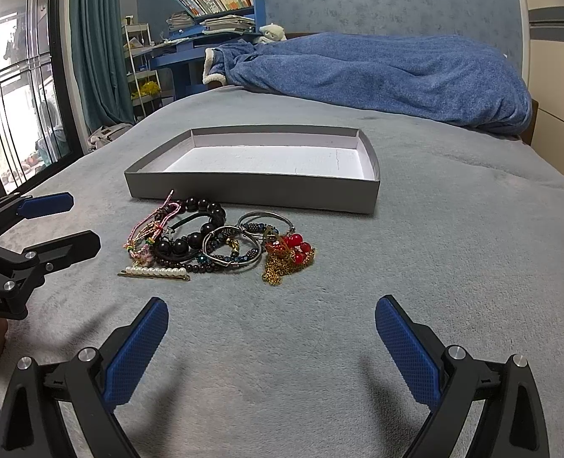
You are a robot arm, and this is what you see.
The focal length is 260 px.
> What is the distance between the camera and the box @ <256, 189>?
Somewhere near 25.1 cm.
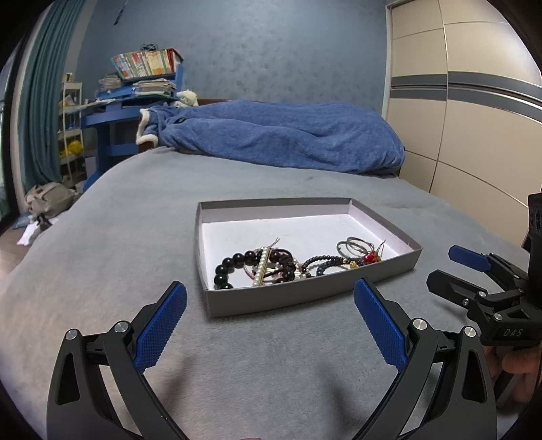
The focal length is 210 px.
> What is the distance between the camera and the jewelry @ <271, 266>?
Somewhere near 23.8 cm.
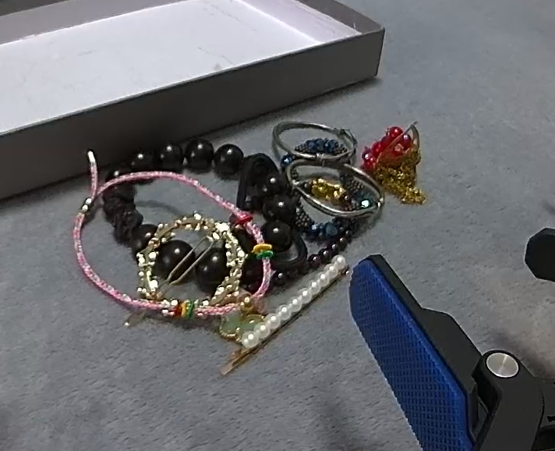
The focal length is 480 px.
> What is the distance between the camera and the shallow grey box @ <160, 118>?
Somewhere near 22.0 cm.
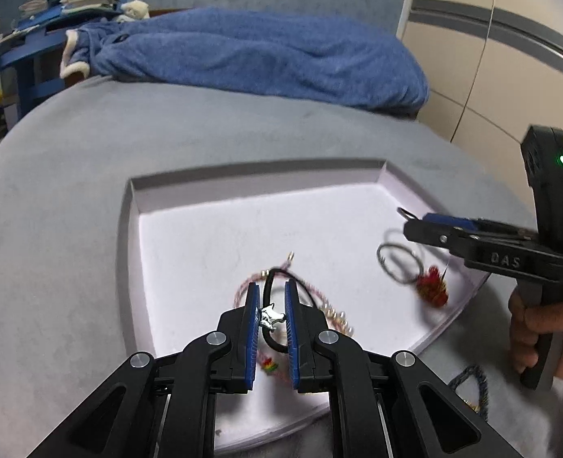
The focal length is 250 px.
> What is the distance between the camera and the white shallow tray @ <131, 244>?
Somewhere near 14.5 cm.
